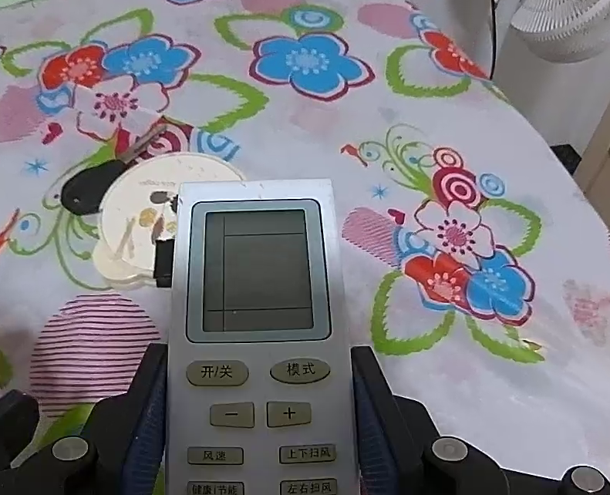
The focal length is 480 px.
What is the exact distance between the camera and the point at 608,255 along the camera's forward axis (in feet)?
0.724

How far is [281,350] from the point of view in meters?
0.110

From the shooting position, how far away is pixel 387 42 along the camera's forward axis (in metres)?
0.324

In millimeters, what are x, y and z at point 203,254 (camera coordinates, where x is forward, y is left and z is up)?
(120, 26, -2)

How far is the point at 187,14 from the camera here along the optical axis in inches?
13.41

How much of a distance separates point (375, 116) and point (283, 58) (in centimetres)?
8.1

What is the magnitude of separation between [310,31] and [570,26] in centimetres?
43.2

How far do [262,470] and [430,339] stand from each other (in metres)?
0.111

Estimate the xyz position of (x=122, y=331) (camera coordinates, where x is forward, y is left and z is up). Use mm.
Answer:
(183, 75, -35)

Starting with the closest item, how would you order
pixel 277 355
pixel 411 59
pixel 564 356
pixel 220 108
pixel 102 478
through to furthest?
1. pixel 102 478
2. pixel 277 355
3. pixel 564 356
4. pixel 220 108
5. pixel 411 59

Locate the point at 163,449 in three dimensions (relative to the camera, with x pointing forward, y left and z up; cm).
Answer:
(9.8, 3.1, -4.6)

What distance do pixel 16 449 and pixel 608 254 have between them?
0.275 metres

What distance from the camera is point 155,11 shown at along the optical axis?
34.5 centimetres

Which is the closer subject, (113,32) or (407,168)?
(407,168)

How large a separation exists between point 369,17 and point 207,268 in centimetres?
30.7

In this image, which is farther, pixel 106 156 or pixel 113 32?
pixel 113 32

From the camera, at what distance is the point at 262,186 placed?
13.2 centimetres

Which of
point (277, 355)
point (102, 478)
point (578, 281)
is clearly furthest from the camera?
point (578, 281)

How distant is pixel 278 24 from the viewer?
13.11 inches

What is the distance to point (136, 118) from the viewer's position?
0.855ft

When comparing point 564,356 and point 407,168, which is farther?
point 407,168

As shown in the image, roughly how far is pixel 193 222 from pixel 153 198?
0.099 m

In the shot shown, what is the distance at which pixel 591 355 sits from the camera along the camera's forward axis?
18.6 cm
